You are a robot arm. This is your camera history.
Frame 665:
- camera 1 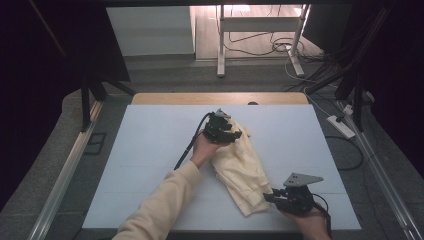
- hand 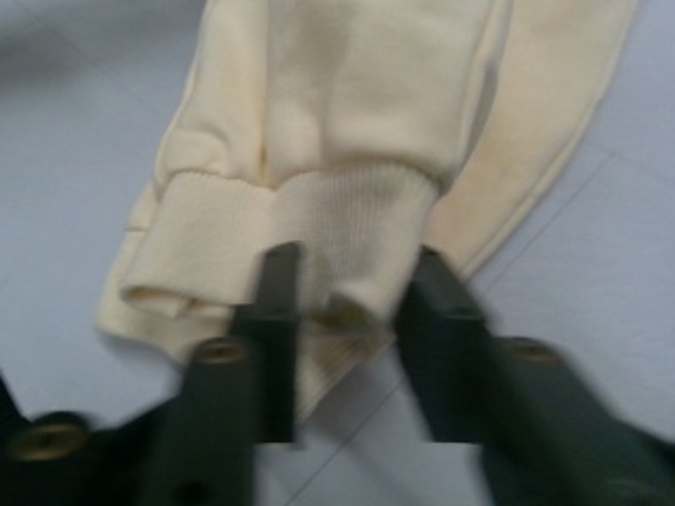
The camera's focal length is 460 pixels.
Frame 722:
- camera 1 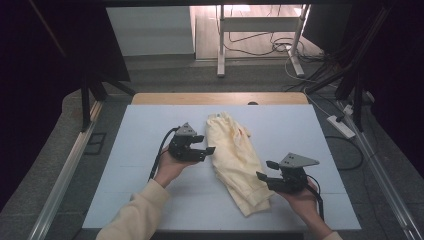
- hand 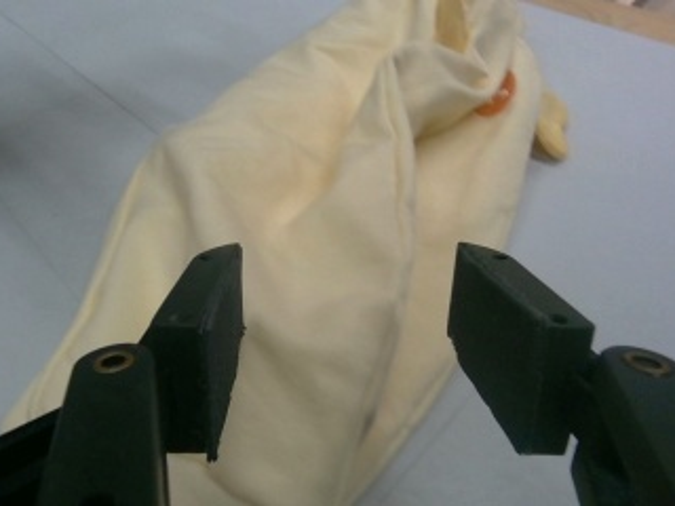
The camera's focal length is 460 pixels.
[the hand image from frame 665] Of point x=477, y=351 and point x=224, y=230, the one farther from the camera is point x=224, y=230.
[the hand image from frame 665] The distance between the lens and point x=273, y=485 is 127 mm.
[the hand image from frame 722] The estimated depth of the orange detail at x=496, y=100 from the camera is 248 mm.
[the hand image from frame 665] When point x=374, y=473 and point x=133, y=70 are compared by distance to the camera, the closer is point x=374, y=473.
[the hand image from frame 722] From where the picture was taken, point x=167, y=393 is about 70 mm away.
